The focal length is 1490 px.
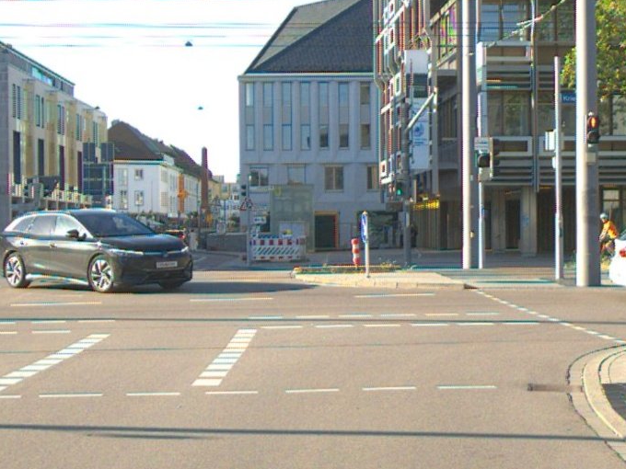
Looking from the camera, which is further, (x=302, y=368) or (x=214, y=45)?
(x=214, y=45)

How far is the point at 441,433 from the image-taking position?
10.4 meters

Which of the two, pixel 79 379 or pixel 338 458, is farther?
pixel 79 379

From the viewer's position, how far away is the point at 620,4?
2229 inches

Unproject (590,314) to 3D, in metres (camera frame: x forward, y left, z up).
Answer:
(22.53, -4.25, -1.16)

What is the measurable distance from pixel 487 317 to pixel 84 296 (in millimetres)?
8877

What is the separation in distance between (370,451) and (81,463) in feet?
6.03

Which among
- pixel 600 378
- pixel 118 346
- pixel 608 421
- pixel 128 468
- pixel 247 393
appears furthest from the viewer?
pixel 118 346

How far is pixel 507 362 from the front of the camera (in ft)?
50.6

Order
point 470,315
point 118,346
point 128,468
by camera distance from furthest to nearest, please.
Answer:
1. point 470,315
2. point 118,346
3. point 128,468

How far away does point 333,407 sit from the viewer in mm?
11837

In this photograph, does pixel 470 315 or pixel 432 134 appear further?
pixel 432 134

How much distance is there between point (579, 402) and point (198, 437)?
3634mm

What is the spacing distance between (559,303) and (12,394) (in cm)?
1325

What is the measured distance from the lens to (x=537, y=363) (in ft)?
50.4

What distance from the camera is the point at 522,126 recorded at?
66.8 metres

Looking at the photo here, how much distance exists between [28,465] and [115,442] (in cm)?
94

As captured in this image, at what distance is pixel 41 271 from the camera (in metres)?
29.9

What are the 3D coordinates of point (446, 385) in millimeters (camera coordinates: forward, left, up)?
(13398, -1215, -1302)

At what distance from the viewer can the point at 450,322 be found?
2112cm

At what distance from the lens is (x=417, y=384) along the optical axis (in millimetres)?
13439

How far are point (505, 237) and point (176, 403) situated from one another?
206 feet

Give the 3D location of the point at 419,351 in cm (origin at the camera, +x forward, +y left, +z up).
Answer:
(1672, -120, -126)
